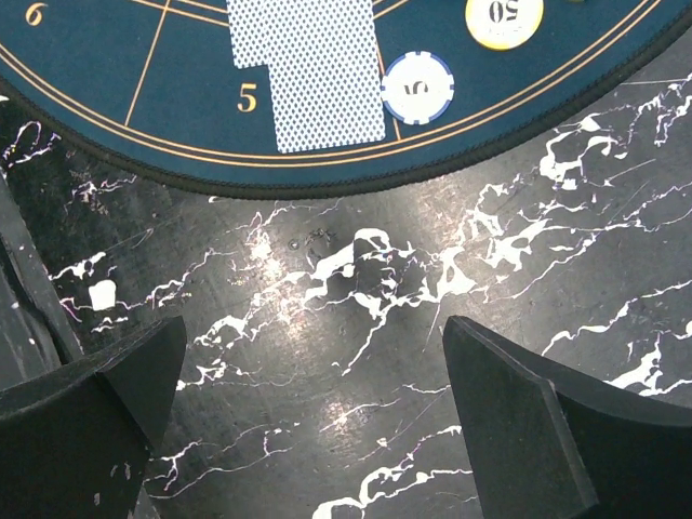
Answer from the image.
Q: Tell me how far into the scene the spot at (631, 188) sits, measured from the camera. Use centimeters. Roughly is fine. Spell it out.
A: twenty-seven centimetres
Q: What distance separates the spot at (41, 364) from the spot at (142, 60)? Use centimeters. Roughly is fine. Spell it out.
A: twenty-one centimetres
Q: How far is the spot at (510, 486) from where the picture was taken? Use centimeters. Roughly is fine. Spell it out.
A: ten centimetres
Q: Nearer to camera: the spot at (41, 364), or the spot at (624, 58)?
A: the spot at (624, 58)
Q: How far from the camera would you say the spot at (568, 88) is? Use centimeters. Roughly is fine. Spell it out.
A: twenty-six centimetres
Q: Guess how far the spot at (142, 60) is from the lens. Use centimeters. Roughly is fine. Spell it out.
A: twenty-eight centimetres
